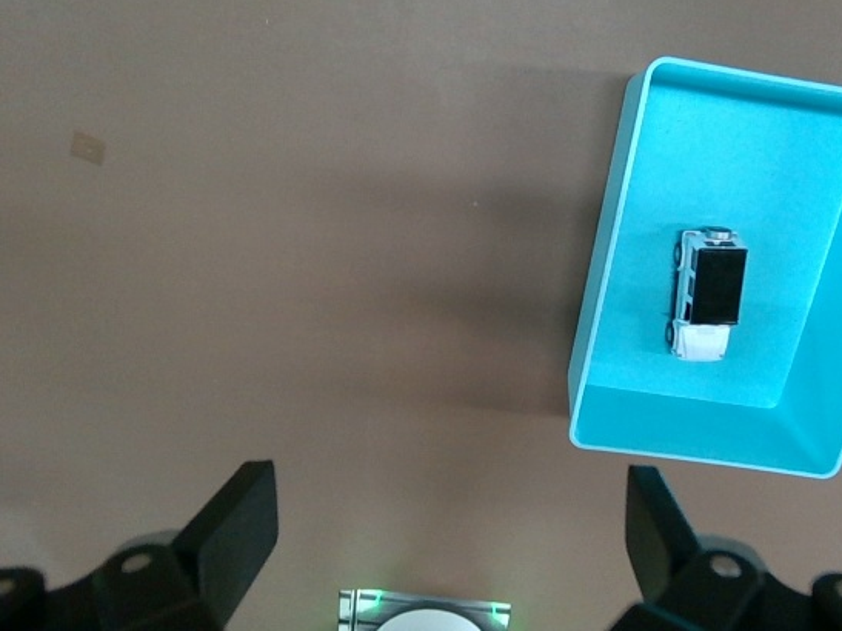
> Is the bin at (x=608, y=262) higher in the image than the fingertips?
yes
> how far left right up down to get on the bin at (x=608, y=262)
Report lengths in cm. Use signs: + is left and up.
[-10.0, 2.7]
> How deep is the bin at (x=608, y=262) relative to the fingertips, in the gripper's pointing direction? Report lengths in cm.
29.9
